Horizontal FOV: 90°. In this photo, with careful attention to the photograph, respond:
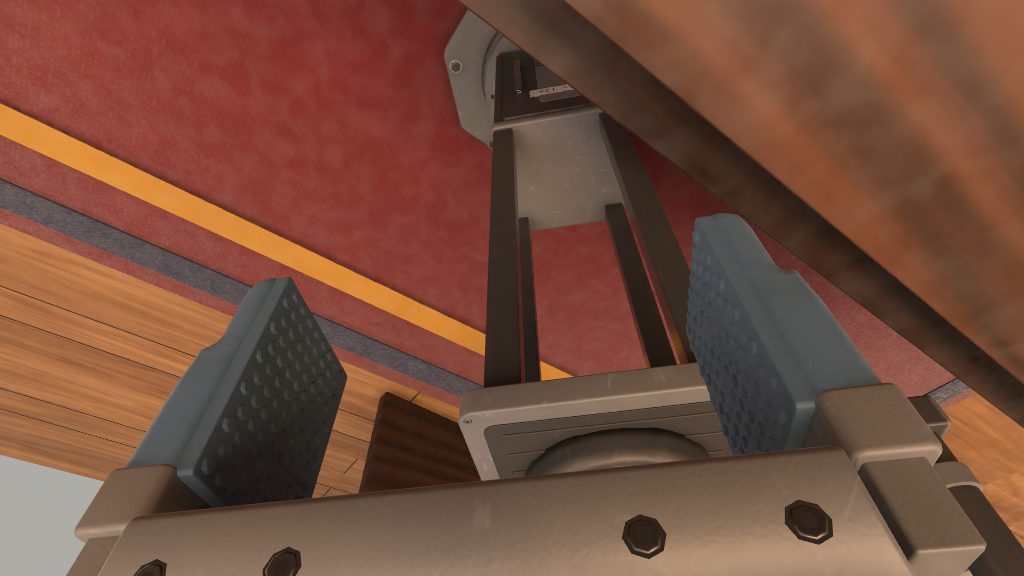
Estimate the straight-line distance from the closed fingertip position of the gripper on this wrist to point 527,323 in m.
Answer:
0.449

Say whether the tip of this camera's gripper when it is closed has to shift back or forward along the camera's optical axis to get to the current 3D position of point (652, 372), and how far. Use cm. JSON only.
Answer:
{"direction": "forward", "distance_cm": 18.1}

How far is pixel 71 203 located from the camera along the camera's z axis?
4.012 feet

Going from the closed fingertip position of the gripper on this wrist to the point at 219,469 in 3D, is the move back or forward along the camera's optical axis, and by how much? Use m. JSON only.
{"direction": "back", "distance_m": 0.041}

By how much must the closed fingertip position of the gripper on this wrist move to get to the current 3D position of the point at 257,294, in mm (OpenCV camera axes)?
(-56, -3, -13)

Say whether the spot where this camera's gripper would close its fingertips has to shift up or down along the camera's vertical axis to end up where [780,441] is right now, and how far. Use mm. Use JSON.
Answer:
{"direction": "down", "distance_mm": 20}

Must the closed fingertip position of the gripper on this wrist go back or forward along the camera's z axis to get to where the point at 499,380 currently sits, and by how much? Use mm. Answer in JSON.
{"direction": "forward", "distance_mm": 215}

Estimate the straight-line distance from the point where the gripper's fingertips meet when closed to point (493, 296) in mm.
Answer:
282

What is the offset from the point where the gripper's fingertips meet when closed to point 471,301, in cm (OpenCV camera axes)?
(-11.1, 3.3, 131.0)

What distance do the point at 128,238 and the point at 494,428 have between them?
1367 millimetres

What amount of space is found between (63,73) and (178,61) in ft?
0.787

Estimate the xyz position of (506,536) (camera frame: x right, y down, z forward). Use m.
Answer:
(-0.001, 0.029, 0.060)

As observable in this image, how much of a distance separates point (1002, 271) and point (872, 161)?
0.178 m

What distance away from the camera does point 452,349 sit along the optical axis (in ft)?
5.142

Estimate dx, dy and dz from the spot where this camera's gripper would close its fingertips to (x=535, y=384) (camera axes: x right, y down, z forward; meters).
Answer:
(0.018, 0.056, 0.189)

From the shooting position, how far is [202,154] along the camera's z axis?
45.13 inches

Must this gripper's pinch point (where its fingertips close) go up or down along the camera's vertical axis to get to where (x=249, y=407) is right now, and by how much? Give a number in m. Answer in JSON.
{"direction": "down", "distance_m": 0.019}

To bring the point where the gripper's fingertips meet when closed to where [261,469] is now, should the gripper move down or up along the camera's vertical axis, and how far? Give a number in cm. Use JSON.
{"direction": "down", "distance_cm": 3.2}

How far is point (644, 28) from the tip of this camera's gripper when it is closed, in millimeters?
235

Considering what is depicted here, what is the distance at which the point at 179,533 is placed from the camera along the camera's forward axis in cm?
6.8
